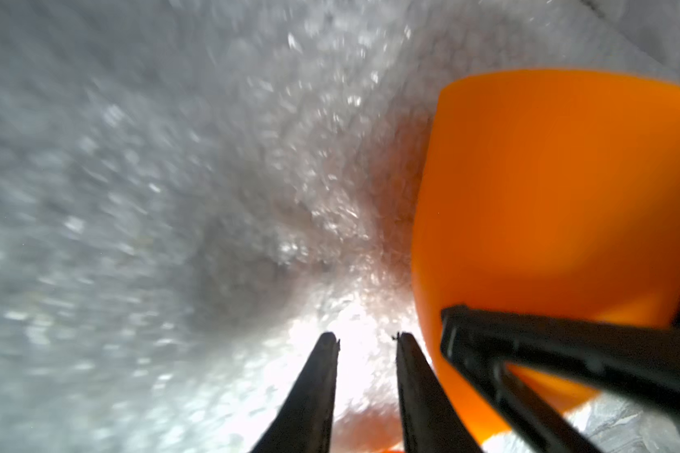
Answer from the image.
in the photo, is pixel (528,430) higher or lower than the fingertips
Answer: In the photo, pixel (528,430) appears lower than the fingertips.
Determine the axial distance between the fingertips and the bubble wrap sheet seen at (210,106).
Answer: Estimated 0.033 m.
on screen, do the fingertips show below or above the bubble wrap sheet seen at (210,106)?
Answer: The fingertips appear below the bubble wrap sheet seen at (210,106) in the frame.
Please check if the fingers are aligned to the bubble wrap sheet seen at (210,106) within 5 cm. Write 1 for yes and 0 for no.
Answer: 0
